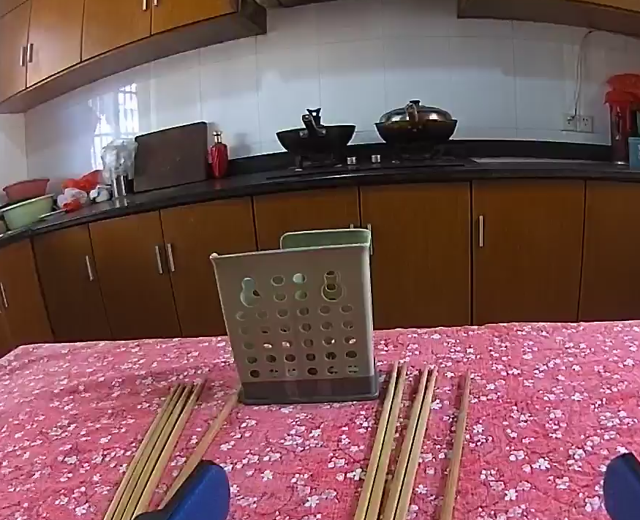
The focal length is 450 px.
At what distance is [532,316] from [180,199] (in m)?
1.366

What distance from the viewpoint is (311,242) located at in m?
0.413

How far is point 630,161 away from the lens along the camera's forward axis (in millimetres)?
1577

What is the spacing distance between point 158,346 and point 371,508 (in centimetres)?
40.1

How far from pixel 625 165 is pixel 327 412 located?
1792mm

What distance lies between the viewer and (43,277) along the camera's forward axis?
6.000 feet

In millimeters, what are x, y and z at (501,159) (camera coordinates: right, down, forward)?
(791, -474, 1889)

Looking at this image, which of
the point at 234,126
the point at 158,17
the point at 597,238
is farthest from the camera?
the point at 234,126

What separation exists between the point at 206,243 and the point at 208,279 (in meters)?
0.136

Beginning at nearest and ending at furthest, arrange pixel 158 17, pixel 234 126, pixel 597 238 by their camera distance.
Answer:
pixel 597 238 < pixel 158 17 < pixel 234 126

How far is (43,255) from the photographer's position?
1.800 meters

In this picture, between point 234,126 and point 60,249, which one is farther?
point 234,126

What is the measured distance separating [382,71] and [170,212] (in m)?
1.095

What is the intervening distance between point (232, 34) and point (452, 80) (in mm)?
1033

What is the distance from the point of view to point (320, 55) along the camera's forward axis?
1.957 meters

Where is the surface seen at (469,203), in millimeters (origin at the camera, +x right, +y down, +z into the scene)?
(493, -198, 1452)

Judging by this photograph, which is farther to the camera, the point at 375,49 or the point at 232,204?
the point at 375,49

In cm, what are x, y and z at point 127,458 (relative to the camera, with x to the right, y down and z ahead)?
(-17.1, 15.6, 33.1)

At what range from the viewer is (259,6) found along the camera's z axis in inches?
72.11

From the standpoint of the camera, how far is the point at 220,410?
0.392 m

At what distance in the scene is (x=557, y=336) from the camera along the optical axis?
1.506 feet

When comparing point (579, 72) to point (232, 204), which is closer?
point (232, 204)

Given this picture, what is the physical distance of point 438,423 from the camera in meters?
0.335
